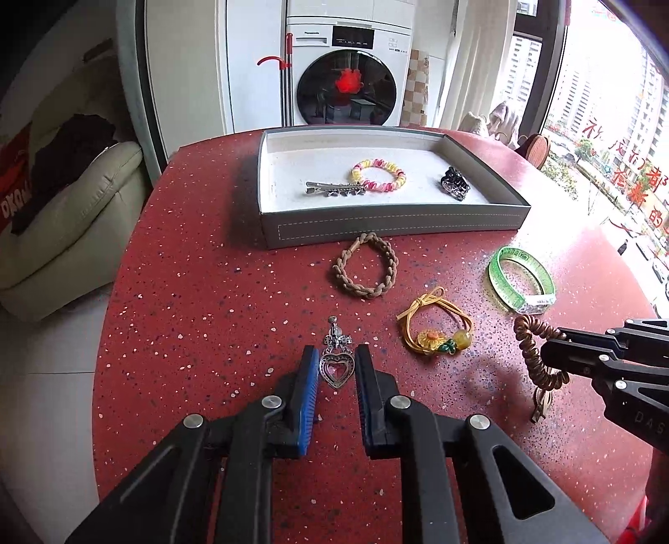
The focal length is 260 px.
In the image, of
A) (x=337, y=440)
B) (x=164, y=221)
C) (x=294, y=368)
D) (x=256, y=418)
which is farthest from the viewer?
(x=164, y=221)

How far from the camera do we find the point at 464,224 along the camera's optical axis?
0.228 meters

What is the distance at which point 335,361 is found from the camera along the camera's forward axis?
0.134 m

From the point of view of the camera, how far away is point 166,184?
0.926 feet

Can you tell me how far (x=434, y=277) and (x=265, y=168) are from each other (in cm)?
22.1

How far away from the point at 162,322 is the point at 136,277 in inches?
2.68

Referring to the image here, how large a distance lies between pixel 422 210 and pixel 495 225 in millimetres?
107

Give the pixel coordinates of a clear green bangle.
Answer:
(522,278)

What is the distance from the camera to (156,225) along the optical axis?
9.00 inches

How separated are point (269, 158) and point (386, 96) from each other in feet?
3.668

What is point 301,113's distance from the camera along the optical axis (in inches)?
40.35

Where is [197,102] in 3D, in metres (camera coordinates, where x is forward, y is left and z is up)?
(0.636, 0.494, 0.647)

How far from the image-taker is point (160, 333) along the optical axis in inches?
6.12

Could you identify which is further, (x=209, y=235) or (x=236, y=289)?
(x=209, y=235)

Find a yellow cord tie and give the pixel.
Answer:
(435, 326)

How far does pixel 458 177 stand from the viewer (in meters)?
0.275

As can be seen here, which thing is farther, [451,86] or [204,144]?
[451,86]

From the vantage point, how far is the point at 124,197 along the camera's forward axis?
60.1cm

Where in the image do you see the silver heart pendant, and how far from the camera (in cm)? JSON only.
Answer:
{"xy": [334, 363], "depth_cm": 13.4}

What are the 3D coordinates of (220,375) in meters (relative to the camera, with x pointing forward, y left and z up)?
(0.142, 0.072, -0.055)

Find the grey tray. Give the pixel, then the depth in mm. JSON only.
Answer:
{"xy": [393, 228], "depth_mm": 214}

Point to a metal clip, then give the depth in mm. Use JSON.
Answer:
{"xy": [334, 189], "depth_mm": 250}

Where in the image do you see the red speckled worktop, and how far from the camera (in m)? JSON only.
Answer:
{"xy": [200, 293], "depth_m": 0.179}
